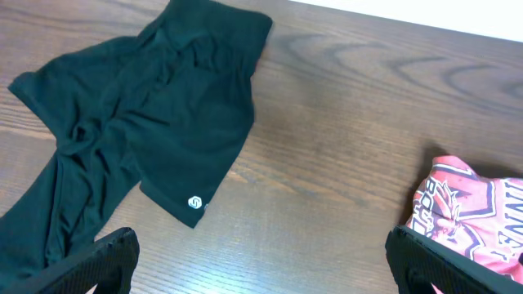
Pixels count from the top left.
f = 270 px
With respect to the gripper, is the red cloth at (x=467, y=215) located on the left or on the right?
right
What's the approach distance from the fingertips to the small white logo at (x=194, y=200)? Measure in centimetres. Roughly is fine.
approximately 24 centimetres
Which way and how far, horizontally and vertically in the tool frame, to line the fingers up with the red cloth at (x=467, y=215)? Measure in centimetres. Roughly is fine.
26 centimetres right / 16 centimetres down
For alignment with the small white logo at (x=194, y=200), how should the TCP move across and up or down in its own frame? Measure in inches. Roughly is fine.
4 inches left / 6 inches down
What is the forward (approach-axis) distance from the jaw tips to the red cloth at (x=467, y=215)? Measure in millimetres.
approximately 196 millimetres
